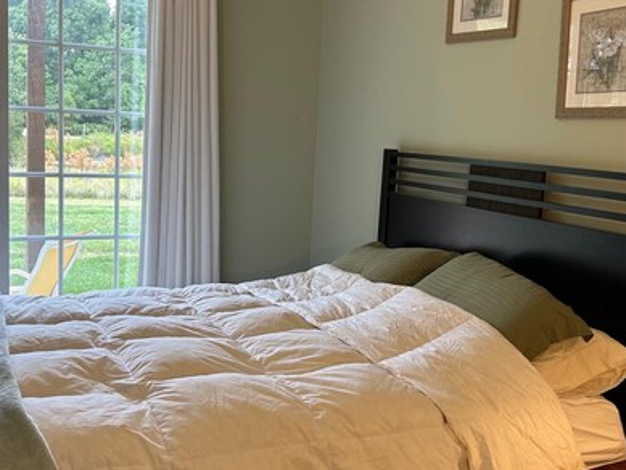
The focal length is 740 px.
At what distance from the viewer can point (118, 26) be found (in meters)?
3.68

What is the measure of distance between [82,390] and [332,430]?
2.05 feet

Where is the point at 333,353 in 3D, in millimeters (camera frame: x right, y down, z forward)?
(60, 344, 2158)

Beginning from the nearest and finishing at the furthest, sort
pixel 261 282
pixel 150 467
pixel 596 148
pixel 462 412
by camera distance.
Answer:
pixel 150 467 → pixel 462 412 → pixel 596 148 → pixel 261 282

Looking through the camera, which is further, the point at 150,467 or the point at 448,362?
the point at 448,362

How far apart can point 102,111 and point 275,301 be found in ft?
5.20

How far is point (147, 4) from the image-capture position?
12.0ft

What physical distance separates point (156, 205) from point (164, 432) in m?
2.18

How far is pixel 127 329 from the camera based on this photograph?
7.45 ft

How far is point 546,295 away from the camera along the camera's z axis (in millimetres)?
2221

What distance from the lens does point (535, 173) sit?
2608 mm

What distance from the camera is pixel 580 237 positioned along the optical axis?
2.35 metres

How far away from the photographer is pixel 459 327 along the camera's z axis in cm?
220

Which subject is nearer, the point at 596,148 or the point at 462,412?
the point at 462,412

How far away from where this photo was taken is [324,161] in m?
4.07

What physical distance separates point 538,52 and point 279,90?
169 centimetres

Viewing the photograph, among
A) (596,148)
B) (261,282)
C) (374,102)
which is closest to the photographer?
(596,148)

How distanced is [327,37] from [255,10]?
420mm

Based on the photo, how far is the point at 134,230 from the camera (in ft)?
12.6

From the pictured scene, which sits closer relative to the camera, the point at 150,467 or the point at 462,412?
the point at 150,467

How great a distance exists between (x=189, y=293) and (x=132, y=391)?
1.02 m

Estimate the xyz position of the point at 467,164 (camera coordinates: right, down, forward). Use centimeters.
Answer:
(61, -28, 295)

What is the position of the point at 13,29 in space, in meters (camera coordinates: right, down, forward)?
(-1.42, -0.98, 3.48)
